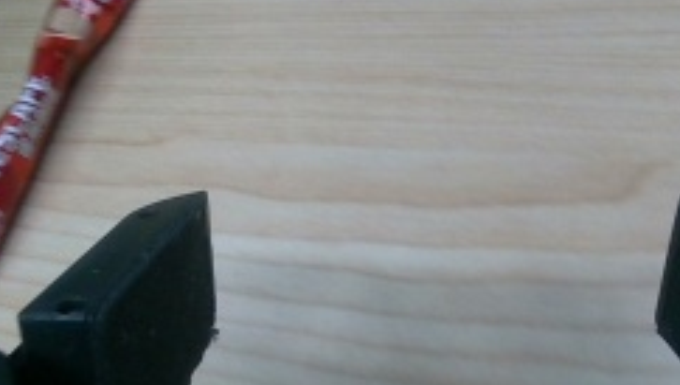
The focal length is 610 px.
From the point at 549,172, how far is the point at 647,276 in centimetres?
3.5

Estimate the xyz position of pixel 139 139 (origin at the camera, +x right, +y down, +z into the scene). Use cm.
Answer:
(-5.9, -1.6, 18.3)

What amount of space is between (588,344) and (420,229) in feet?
0.15

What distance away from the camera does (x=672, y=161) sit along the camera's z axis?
151 mm

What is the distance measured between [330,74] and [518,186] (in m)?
0.07

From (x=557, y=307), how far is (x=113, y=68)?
0.16 metres

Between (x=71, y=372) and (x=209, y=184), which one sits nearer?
(x=71, y=372)

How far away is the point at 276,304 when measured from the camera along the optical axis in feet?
0.47

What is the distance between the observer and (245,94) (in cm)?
18.8

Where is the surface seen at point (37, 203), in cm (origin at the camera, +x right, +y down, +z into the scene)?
(-8.3, 0.3, 17.3)

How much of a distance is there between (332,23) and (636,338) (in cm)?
13.3

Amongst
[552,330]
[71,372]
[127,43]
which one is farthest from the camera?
[127,43]

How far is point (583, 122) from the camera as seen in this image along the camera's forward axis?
0.533 feet

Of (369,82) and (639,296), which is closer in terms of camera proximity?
(639,296)

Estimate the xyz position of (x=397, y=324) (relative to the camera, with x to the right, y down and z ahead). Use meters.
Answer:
(0.013, 0.029, 0.135)

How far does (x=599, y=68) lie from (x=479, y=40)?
3.7 cm

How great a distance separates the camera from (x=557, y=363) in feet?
0.41

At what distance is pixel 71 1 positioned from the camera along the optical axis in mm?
200

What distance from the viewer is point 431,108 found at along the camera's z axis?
17.3 centimetres

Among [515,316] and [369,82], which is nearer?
[515,316]

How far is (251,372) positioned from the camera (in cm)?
13.4

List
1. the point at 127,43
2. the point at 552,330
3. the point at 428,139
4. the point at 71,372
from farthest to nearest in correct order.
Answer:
1. the point at 127,43
2. the point at 428,139
3. the point at 552,330
4. the point at 71,372

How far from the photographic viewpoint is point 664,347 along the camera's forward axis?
123 mm
